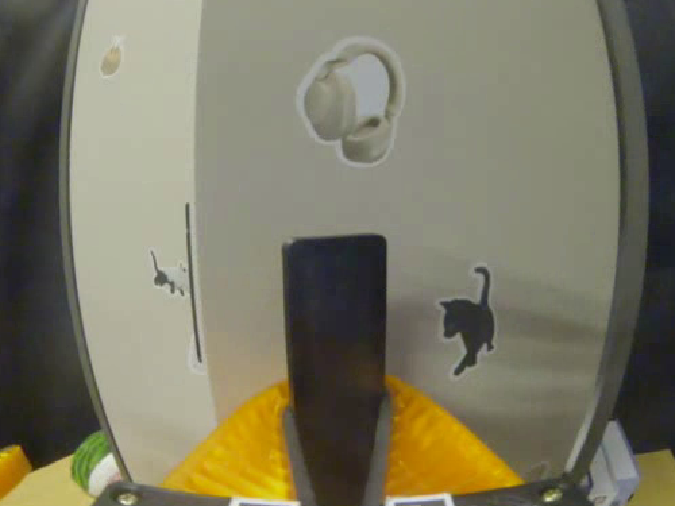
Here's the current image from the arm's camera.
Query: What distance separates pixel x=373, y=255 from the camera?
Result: approximately 4.8 in
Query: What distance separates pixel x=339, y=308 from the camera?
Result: approximately 4.8 in
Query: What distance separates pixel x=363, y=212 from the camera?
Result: approximately 5.7 in
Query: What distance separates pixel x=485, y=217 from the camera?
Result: approximately 5.6 in
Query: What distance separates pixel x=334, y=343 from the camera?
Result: approximately 4.8 in
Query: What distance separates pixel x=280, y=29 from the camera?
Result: approximately 5.3 in
